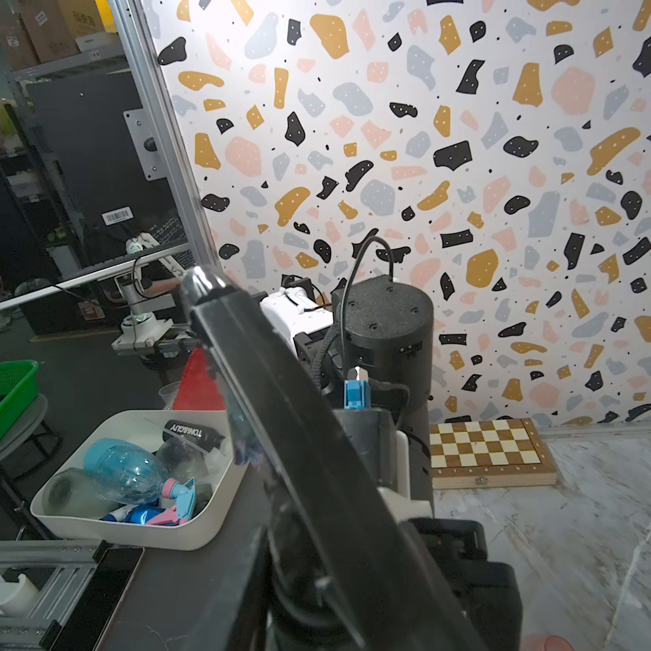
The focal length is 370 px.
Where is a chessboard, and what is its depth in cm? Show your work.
Pixel: (492, 453)
Edge pixels: (491, 420), (494, 486)
Apparent span = sqrt((494 - 491)**2 + (486 - 420)**2) = 66 px
Actual span ~ 11.9 cm
Depth = focal length * actual span / apparent span = 370 * 11.9 / 66 = 66.7 cm
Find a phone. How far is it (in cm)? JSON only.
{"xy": [79, 640], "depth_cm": 53.0}
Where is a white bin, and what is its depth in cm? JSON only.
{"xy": [131, 425], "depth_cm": 83.0}
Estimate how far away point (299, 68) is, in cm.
54.9
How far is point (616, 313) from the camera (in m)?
0.665
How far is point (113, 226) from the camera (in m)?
0.721
